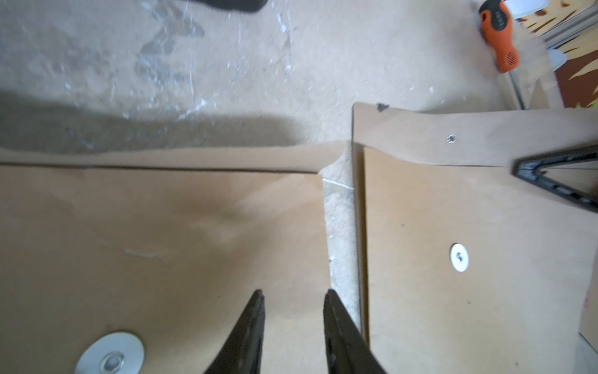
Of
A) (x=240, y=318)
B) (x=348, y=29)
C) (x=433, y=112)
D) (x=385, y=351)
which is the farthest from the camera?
(x=433, y=112)

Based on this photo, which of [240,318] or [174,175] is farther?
[174,175]

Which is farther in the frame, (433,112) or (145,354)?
(433,112)

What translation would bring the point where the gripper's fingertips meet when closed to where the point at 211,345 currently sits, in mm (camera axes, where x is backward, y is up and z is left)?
(-18, -32, 47)

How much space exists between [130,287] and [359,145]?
18.1cm

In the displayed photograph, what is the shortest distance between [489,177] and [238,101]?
0.852ft

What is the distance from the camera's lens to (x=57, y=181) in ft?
0.323

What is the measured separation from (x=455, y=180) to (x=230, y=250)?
232 mm

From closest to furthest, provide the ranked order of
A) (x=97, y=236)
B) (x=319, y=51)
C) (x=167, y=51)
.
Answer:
(x=97, y=236) → (x=167, y=51) → (x=319, y=51)

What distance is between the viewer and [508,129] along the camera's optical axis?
0.199 m

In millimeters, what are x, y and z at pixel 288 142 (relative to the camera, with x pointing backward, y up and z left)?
(-159, 29, 6)

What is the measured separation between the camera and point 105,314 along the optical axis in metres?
0.098

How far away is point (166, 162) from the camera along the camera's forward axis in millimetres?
122

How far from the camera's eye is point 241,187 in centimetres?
13.4

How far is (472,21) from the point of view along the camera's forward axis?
0.341m

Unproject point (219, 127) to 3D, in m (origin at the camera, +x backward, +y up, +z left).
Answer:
(-0.139, 0.035, 0.052)

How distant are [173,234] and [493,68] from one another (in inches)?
19.34

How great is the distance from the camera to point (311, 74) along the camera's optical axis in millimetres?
180

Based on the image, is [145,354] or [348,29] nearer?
[145,354]

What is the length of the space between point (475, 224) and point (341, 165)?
0.164 meters

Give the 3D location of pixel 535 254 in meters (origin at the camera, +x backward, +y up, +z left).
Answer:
(-0.243, -0.077, -0.278)

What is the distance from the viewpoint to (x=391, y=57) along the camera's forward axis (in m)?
0.231

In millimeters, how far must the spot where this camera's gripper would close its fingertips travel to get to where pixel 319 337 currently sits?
64

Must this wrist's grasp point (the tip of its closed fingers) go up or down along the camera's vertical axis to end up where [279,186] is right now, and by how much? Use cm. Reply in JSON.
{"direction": "up", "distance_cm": 4.9}

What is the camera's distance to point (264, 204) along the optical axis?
0.450ft

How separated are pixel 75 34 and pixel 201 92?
67 mm

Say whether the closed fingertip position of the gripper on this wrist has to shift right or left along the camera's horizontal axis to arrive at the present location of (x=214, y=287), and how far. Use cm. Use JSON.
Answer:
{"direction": "left", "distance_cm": 4.7}
